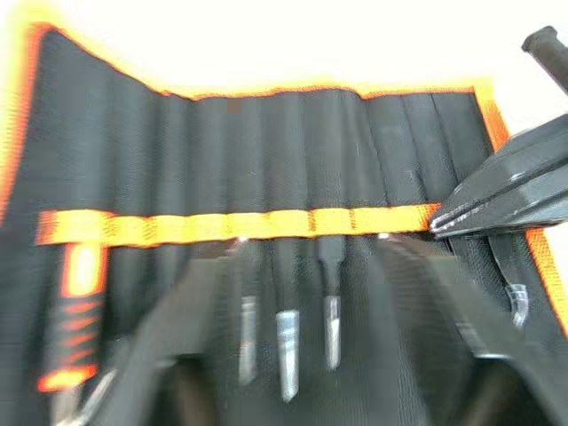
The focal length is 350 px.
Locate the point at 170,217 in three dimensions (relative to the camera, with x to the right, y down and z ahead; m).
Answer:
(-0.043, 0.002, 0.135)

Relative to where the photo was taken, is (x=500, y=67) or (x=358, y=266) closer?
(x=358, y=266)

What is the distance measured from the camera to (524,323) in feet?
0.427

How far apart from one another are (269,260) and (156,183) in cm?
5.4

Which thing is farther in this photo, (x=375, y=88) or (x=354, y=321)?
(x=375, y=88)

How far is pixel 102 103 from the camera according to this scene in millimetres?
138

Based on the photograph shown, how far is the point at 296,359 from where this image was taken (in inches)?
4.72

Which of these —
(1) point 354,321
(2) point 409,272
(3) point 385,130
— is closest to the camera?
(2) point 409,272

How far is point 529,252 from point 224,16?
7.02 inches

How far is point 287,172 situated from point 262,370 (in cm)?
7.7

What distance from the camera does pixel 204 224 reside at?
13.6 cm

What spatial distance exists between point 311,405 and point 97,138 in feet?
0.401

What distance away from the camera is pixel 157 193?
13.6cm

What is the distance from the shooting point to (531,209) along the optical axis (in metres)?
0.121

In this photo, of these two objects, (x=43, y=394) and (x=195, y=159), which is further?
(x=195, y=159)

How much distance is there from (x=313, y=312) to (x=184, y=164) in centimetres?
7.9

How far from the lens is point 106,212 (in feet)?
0.409

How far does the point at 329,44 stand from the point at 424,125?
61mm

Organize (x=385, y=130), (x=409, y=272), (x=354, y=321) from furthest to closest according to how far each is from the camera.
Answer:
(x=385, y=130) → (x=354, y=321) → (x=409, y=272)

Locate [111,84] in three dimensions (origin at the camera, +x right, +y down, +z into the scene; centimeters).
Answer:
(-7.2, -5.3, 14.4)

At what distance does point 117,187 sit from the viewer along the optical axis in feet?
0.425

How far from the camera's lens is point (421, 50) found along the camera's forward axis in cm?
17.4

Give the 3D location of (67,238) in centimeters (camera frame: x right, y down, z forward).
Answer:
(-7.2, 0.9, 11.5)
